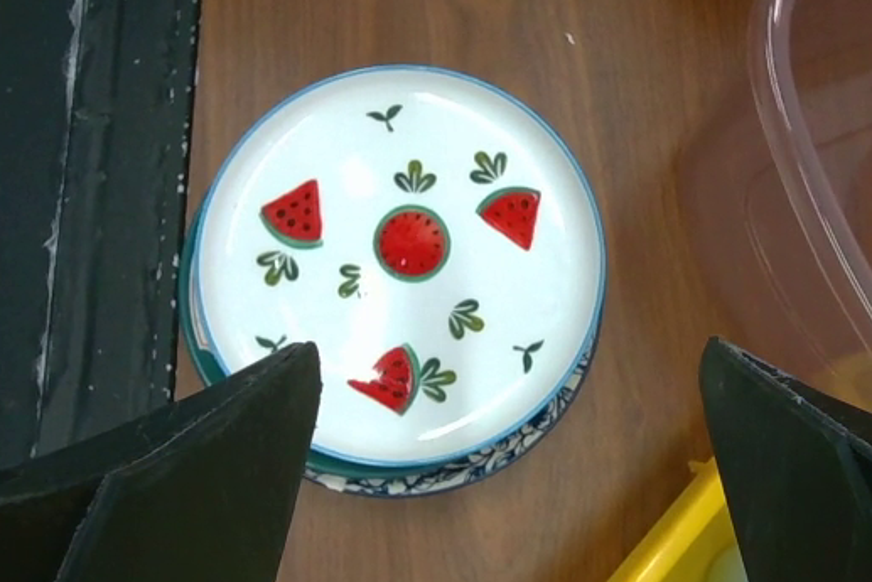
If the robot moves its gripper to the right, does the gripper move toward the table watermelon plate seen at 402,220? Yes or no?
no
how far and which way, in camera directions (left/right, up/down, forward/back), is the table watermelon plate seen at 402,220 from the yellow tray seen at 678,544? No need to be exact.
14 cm to the left, 16 cm up, 4 cm forward
